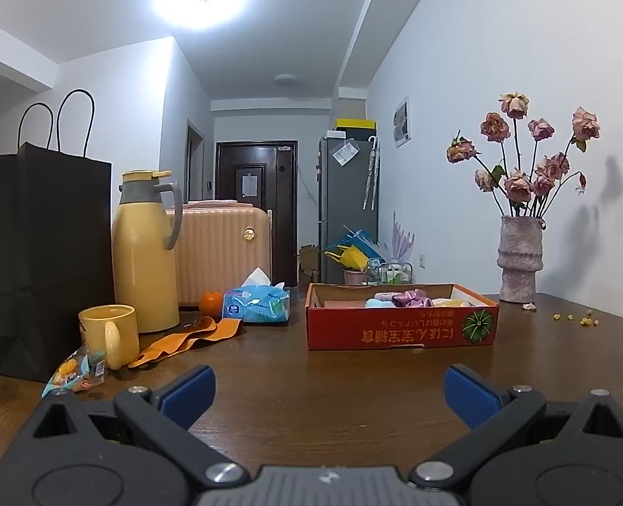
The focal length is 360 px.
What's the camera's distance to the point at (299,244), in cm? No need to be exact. Around 514 cm.
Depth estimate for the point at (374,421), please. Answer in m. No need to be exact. Around 0.34 m.
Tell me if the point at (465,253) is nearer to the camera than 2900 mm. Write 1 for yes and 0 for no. 1
